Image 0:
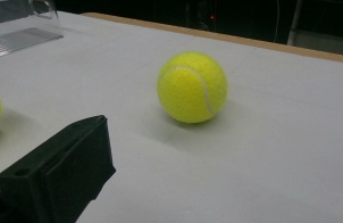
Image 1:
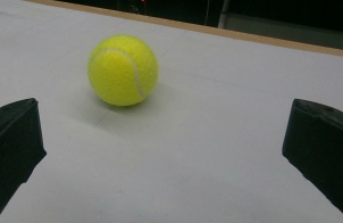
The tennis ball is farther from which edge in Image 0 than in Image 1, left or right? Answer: Left
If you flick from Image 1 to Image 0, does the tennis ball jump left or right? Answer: Right
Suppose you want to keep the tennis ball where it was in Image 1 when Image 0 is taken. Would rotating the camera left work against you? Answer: Yes
